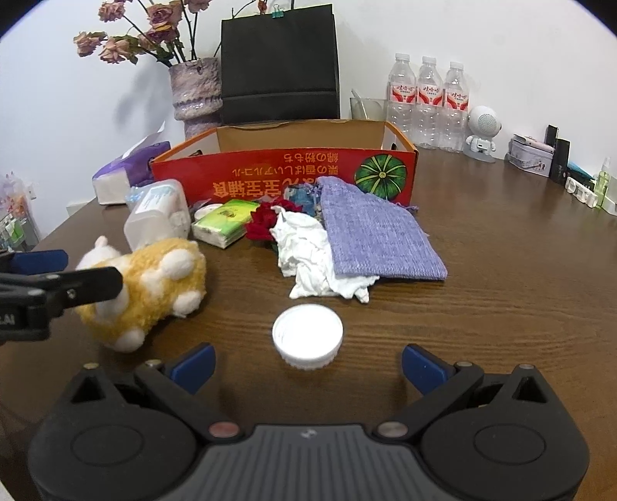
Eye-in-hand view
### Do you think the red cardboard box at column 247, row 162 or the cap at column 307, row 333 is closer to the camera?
The cap.

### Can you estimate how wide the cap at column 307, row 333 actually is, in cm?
I'd say 3.9 cm.

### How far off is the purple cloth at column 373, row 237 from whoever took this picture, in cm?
The camera is 22.4 cm from the purple cloth at column 373, row 237.

